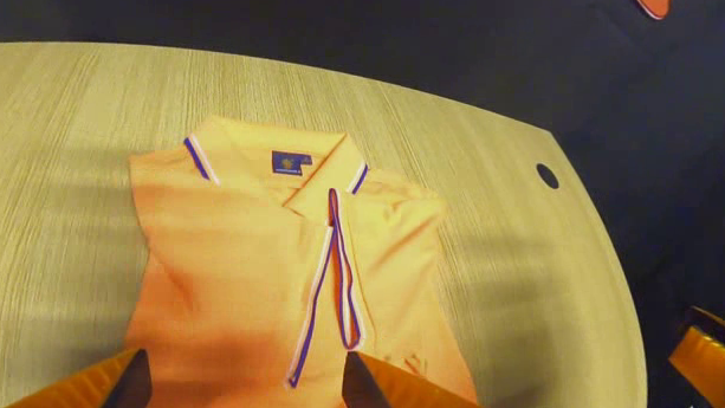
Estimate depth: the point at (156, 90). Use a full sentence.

The distance between the lens and the point at (156, 90) is 34.8 centimetres.

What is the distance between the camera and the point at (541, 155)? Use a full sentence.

The depth at the point at (541, 155) is 65.3 centimetres.

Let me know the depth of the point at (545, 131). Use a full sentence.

From the viewpoint of this photo, the point at (545, 131) is 74.4 centimetres away.

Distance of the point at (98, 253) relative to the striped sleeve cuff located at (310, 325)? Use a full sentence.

The vector from the striped sleeve cuff located at (310, 325) to the point at (98, 253) has a length of 17.2 centimetres.

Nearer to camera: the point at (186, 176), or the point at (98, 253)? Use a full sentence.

In this photo, of the point at (186, 176) and the point at (98, 253), the one closer to the camera is the point at (98, 253).

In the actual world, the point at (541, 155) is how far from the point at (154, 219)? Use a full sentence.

The point at (541, 155) and the point at (154, 219) sit about 64.9 centimetres from each other.

